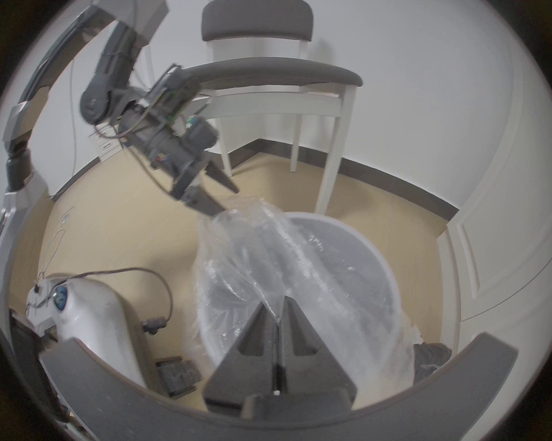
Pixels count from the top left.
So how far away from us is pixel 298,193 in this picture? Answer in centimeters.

About 63.8 centimeters.

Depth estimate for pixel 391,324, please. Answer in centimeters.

About 11.3 centimeters.

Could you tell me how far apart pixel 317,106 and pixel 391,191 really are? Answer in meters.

They're about 0.675 meters apart.

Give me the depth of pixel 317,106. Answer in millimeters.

229 millimeters from the camera.

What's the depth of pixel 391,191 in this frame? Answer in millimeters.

647 millimeters or so.

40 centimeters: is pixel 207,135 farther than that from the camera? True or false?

false

